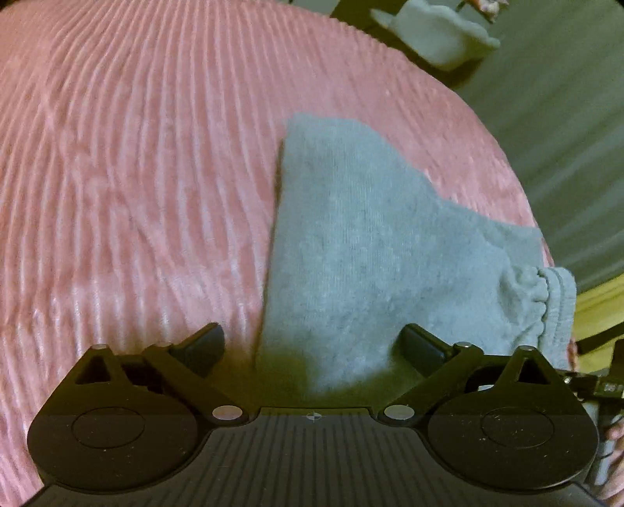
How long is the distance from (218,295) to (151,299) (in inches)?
1.29

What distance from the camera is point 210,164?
161 mm

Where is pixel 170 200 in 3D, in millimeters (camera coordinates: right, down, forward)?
(-75, -32, 139)

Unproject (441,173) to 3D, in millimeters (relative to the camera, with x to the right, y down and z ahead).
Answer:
(141, -97, 294)

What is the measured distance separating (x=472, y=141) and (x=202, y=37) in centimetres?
40.6

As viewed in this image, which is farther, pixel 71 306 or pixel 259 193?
pixel 259 193

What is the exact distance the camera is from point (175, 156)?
152mm

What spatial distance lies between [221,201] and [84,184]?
3.17 inches

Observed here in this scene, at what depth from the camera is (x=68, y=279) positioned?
0.101 metres

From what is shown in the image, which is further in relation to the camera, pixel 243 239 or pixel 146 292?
pixel 243 239

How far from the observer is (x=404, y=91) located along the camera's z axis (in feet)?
1.097

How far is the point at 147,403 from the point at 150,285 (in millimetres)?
75

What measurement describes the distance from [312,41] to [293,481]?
0.386 meters

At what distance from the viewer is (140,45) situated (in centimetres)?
17.1

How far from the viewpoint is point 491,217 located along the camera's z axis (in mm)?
322

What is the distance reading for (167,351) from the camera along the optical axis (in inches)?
3.47

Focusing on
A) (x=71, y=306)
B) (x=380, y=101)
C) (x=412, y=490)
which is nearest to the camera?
(x=412, y=490)

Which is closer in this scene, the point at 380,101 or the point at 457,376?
the point at 457,376

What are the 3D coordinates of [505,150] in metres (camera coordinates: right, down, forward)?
(0.866, -0.501, 1.054)

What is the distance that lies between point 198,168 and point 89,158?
0.069 metres

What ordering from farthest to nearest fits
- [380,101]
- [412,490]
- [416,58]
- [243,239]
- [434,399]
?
[416,58]
[380,101]
[243,239]
[434,399]
[412,490]

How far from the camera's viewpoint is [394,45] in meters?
1.040

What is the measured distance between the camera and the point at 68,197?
0.356 ft
